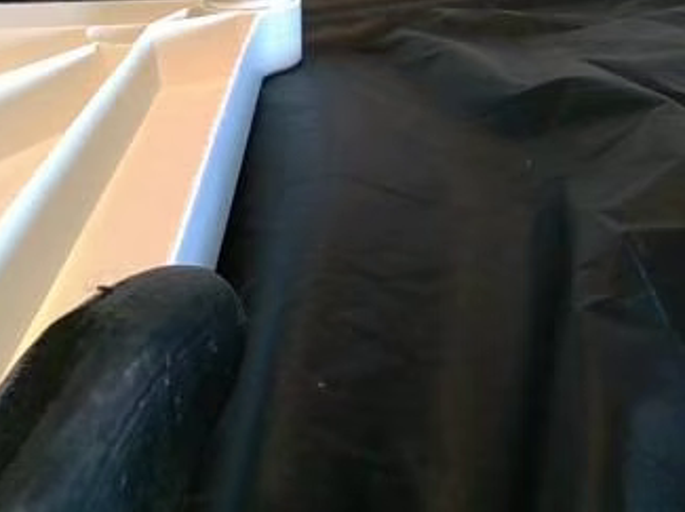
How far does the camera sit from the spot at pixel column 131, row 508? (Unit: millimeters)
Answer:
about 73 millimeters
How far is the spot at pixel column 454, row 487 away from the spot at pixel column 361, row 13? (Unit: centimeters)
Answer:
about 37.3 centimeters
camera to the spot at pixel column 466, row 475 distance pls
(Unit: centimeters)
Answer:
about 16.8 centimeters
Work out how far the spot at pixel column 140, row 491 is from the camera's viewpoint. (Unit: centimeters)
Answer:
about 7.4 centimeters
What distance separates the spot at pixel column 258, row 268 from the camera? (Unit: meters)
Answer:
about 0.246 meters
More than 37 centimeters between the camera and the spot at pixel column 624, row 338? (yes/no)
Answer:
no
